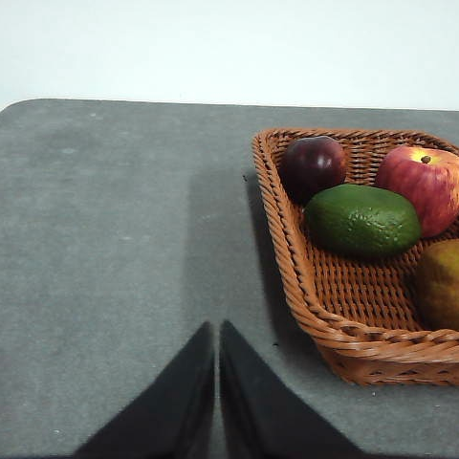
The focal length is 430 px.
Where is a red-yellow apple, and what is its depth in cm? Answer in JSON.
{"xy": [423, 185], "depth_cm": 33.3}
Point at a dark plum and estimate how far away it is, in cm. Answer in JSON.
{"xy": [313, 165], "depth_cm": 37.8}
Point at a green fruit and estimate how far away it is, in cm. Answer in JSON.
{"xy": [362, 220], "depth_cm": 31.0}
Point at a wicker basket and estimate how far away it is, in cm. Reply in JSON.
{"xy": [354, 349], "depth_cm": 20.0}
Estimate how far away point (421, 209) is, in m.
0.34
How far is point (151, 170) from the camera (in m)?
0.48
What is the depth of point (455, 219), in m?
0.37
